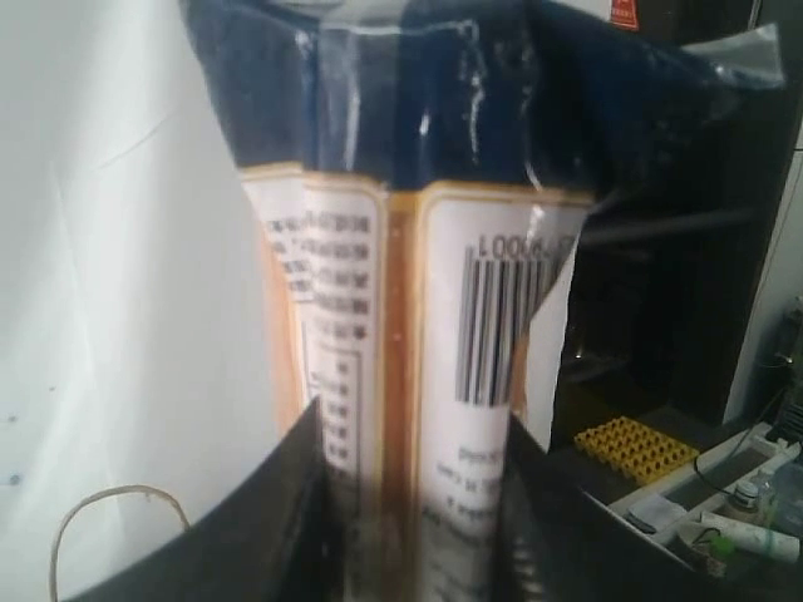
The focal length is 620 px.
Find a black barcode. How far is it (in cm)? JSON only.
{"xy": [503, 289], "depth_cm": 7.5}
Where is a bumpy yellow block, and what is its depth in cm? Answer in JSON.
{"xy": [636, 450], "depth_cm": 242.7}
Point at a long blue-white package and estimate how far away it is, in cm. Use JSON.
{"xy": [428, 149], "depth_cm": 7.0}
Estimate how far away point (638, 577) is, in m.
0.063
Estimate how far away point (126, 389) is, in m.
0.603
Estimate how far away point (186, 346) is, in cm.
61.3
